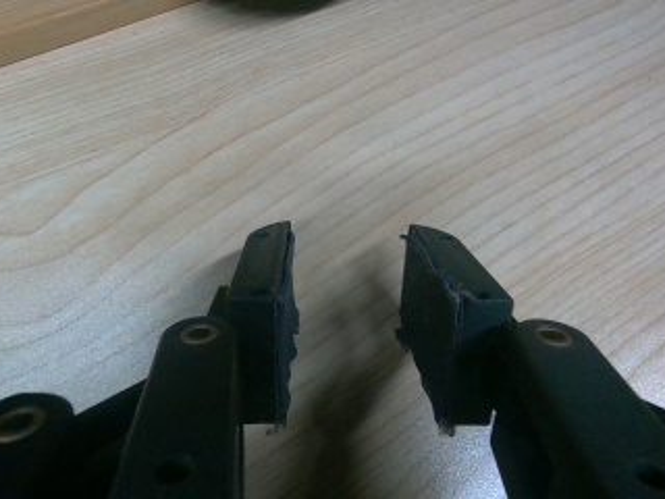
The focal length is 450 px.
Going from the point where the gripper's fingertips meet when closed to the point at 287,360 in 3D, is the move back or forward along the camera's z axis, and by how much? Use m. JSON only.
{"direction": "back", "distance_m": 0.033}

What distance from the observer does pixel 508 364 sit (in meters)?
0.07

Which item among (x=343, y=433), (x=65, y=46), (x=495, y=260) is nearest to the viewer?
(x=343, y=433)

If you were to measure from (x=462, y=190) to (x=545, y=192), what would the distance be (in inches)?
0.93

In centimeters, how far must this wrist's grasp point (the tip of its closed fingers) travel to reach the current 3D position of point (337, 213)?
1.8

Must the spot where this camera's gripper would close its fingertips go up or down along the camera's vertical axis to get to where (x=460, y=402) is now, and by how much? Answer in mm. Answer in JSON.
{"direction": "down", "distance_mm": 19}

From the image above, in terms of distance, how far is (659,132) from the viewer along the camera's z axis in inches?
5.65

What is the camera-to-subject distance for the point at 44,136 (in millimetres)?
124

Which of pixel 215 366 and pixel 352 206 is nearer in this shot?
pixel 215 366

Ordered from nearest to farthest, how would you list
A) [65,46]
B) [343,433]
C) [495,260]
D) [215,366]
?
1. [215,366]
2. [343,433]
3. [495,260]
4. [65,46]

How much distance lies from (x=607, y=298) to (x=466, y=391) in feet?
0.21

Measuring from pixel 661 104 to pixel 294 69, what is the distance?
118 millimetres

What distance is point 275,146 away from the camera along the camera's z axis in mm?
129

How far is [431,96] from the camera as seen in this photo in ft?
0.47

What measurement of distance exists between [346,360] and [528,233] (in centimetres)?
6.1

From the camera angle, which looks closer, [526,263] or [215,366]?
[215,366]

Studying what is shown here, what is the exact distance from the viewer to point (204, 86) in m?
0.14

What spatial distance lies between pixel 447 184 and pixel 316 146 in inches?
1.52

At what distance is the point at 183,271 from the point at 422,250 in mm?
60

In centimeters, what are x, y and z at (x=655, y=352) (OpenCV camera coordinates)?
(7.7, 2.5, 11.1)

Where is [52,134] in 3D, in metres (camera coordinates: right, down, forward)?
(-0.081, -0.033, 0.125)

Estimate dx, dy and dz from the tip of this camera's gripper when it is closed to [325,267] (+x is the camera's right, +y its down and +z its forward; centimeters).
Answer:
(-0.6, -0.2, 0.1)

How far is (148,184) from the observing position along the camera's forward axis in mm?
120

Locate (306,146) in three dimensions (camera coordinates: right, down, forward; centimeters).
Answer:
(-0.8, -3.0, 13.0)

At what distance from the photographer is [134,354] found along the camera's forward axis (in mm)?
100

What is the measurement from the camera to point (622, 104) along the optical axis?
0.484ft

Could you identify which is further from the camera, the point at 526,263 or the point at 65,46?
the point at 65,46
